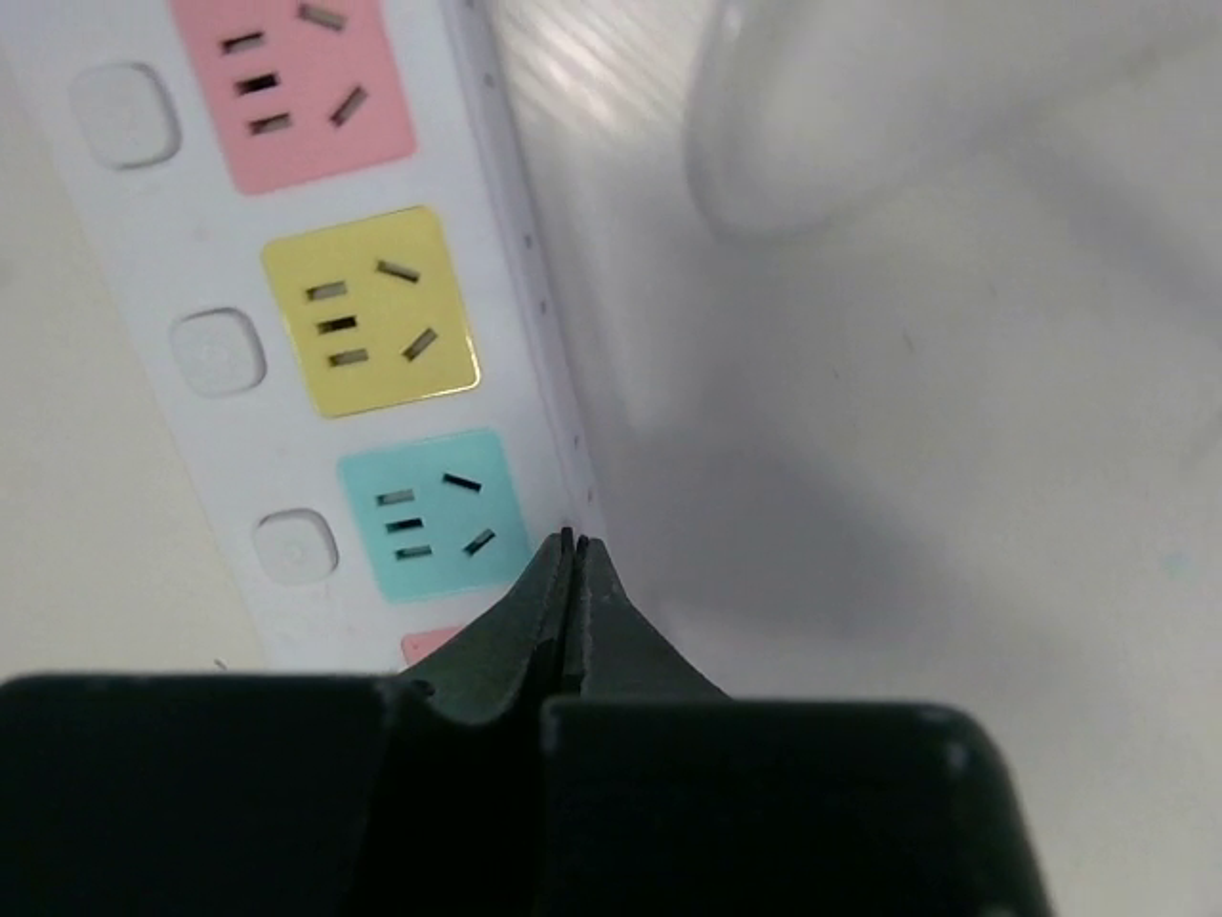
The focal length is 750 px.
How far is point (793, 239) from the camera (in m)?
0.159
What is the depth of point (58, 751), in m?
0.033
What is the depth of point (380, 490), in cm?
15.1
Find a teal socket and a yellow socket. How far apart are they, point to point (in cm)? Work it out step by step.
Teal socket: pixel (430, 516), depth ≈ 15.3 cm
Yellow socket: pixel (369, 337), depth ≈ 14.0 cm
Offset in the image plane ≈ 3.6 cm
Depth offset = 15.3 - 14.0 = 1.3 cm
Straight-line distance = sqrt(offset in the image plane^2 + depth offset^2) = sqrt(3.6^2 + 1.3^2) = 3.8 cm
